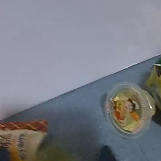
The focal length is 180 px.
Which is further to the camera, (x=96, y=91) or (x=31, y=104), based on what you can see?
(x=96, y=91)

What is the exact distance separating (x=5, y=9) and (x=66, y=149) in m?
0.12

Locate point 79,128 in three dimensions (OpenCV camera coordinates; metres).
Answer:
(-0.001, 0.042, 0.154)

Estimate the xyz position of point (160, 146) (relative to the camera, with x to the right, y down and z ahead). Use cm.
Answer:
(7.4, 5.6, 14.3)

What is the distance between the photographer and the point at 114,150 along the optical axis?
0.459ft

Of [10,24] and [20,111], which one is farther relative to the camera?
[20,111]

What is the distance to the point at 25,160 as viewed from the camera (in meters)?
0.11

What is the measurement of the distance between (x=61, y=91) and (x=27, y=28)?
79 millimetres

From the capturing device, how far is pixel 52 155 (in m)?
0.14

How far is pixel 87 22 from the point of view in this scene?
0.453ft

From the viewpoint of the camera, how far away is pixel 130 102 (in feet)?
0.47

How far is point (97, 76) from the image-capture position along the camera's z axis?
19.3cm

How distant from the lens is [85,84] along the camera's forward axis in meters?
0.19

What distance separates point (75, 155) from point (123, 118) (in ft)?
0.17

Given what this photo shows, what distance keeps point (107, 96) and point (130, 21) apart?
77 millimetres

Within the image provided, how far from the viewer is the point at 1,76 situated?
12.7cm

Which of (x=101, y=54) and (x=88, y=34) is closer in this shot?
(x=88, y=34)
